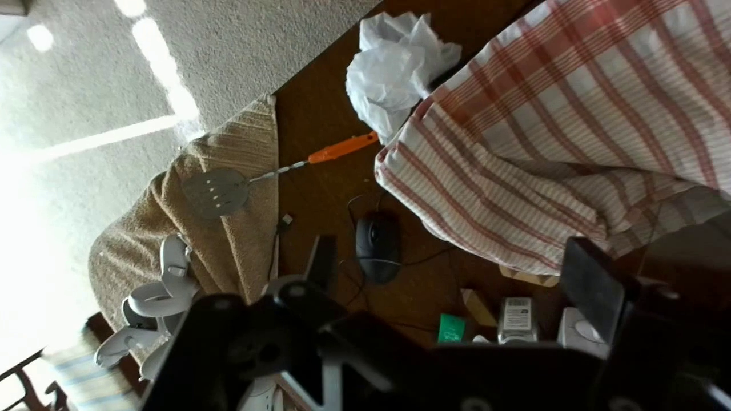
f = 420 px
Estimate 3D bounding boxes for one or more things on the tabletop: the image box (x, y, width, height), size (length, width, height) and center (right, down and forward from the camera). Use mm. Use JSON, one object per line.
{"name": "black computer mouse", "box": [355, 212, 46, 72], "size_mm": [97, 53, 39], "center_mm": [21, 56, 569]}

